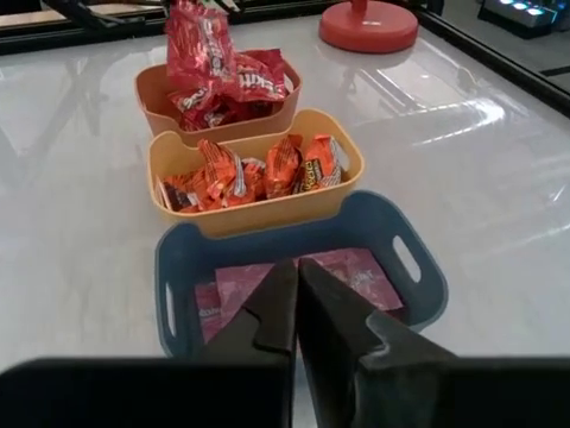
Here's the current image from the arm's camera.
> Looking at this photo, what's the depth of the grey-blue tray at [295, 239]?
279 mm
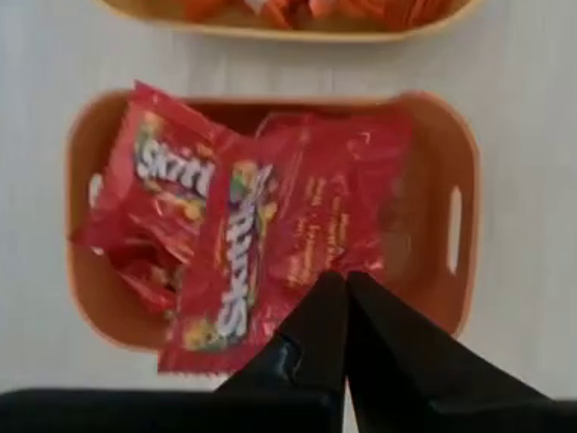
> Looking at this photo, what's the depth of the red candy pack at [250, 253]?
170 mm
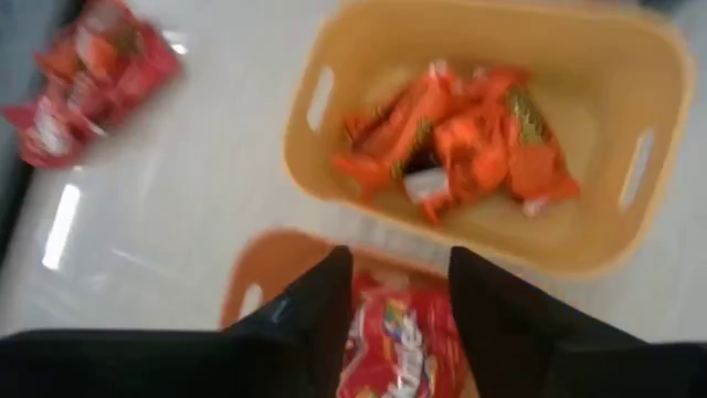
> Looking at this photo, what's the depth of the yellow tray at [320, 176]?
183 mm
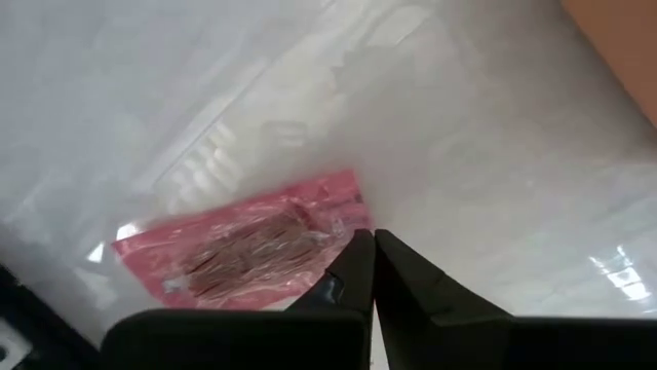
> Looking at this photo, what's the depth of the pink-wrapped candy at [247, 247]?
145 mm
